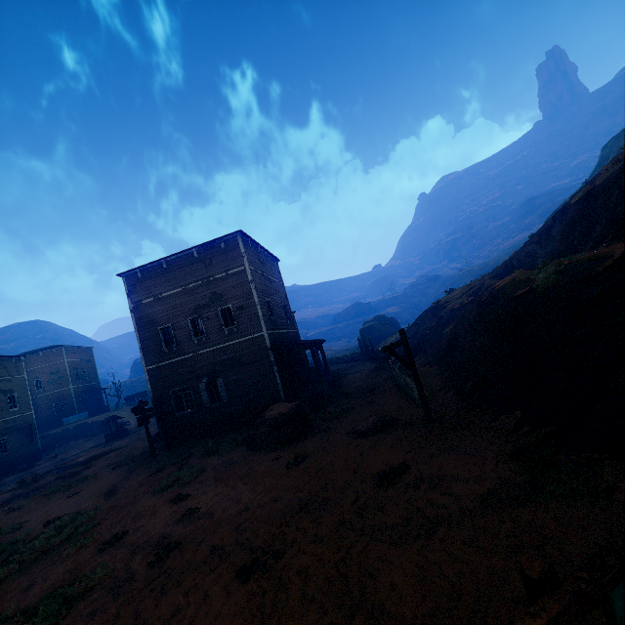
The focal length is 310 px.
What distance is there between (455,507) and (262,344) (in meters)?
13.4

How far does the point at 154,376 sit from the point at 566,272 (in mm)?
20142

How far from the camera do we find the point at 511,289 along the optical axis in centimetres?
1123

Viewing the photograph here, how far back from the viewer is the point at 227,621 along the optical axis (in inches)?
187

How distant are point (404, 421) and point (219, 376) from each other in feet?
37.1

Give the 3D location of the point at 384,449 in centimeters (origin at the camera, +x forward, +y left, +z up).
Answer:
(880, -202, -386)

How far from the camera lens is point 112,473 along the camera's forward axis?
54.5ft

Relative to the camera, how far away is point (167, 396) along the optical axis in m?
18.7

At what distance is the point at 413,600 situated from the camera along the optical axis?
4.19 metres

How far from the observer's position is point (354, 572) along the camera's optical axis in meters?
4.95

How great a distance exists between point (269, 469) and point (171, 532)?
3.29 m

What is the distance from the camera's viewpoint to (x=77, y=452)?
2989 centimetres

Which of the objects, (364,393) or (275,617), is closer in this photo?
(275,617)

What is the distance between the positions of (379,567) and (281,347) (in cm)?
1314

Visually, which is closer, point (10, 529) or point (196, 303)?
point (10, 529)

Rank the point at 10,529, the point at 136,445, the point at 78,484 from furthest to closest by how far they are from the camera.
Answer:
the point at 136,445, the point at 78,484, the point at 10,529

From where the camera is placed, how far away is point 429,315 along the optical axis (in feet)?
98.2

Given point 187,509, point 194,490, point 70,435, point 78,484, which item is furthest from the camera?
point 70,435

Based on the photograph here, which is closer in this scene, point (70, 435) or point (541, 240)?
point (541, 240)

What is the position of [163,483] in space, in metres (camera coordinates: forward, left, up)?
(11.66, 5.56, -6.40)

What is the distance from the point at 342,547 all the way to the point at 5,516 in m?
18.3

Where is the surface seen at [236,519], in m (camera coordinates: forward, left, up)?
(7.73, 1.87, -5.11)

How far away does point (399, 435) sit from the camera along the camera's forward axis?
31.5ft
